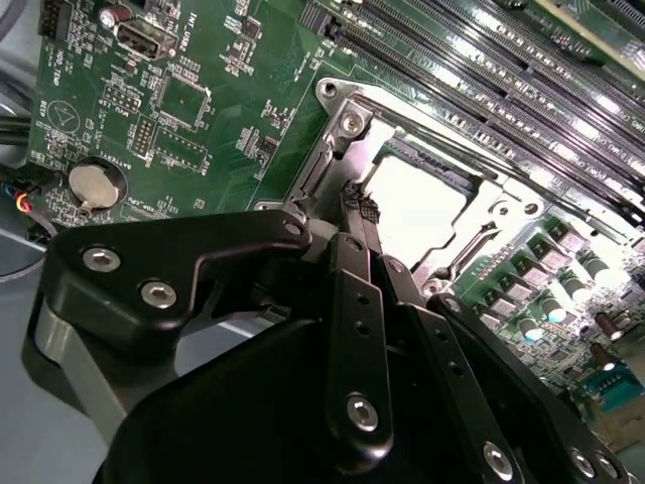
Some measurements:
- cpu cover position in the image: (348, 121)
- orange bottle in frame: No.
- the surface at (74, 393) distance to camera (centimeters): 7.6
